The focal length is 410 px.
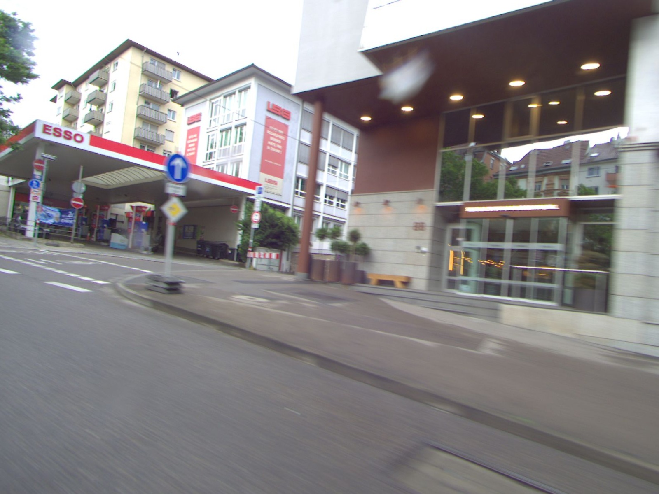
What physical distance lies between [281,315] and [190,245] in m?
35.4

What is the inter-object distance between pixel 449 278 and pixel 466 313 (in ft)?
16.5

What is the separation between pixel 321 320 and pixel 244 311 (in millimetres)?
1470

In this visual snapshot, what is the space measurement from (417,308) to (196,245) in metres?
32.9

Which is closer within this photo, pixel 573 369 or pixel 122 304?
pixel 573 369

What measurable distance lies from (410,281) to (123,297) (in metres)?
9.60

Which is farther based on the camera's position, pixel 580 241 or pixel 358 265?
pixel 358 265

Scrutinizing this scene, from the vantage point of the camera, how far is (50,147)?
2526 cm

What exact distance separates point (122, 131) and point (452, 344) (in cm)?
5634

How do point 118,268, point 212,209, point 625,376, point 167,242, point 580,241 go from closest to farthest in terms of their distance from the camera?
point 625,376, point 580,241, point 118,268, point 212,209, point 167,242

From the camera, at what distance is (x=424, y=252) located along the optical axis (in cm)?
1472

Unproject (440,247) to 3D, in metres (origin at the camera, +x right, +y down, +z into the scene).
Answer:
(4.23, 0.01, 15.20)

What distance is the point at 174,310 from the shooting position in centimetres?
737

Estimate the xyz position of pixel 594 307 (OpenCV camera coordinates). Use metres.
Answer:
(6.22, 1.37, 9.16)

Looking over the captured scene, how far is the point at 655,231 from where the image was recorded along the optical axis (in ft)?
28.2

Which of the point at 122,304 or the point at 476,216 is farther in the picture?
the point at 476,216

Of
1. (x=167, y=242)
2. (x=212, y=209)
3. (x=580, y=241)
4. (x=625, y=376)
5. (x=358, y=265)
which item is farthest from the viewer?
(x=167, y=242)

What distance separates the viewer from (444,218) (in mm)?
15294

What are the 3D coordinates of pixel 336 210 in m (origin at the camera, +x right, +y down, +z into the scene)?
(0.78, -3.79, 44.35)

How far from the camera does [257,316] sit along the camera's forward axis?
7337mm

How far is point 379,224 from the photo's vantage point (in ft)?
53.6

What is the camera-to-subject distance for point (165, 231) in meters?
44.8

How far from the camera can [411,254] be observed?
1511 cm
